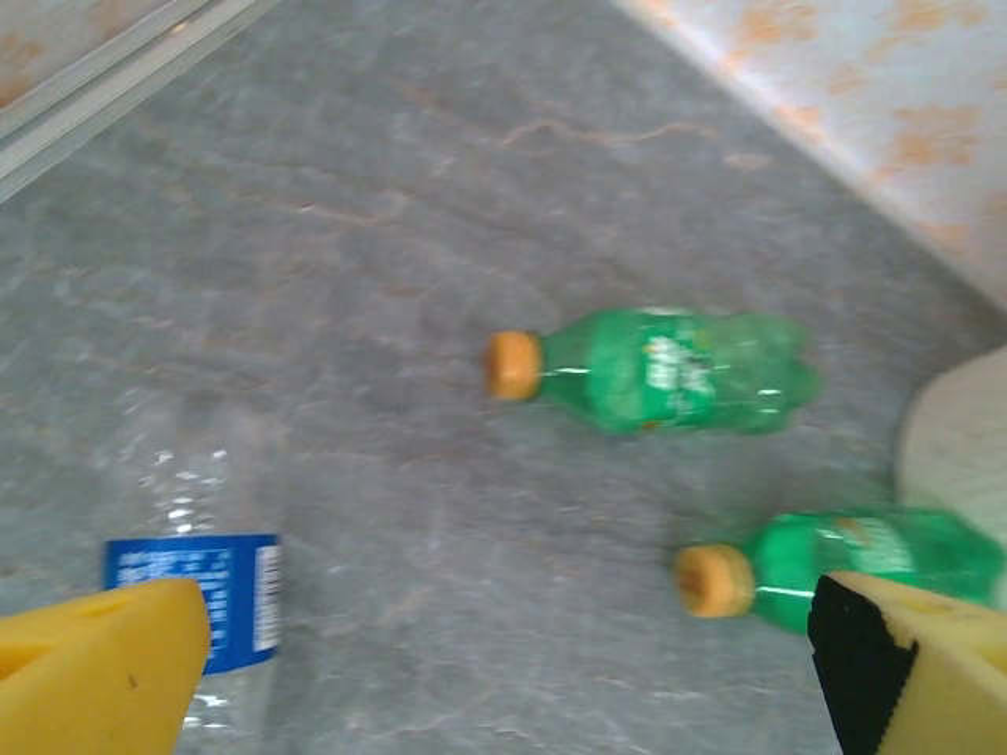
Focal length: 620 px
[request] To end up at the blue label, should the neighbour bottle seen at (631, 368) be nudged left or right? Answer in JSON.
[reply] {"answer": "left"}
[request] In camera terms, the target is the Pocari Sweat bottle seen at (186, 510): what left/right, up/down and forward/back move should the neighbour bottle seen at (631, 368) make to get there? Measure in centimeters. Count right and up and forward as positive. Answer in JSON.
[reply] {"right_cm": -18.4, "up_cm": -5.7, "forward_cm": -2.0}
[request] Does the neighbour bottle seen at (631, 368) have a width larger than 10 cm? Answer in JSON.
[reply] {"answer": false}
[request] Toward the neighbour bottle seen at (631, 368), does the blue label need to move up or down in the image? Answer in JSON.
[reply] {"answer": "up"}
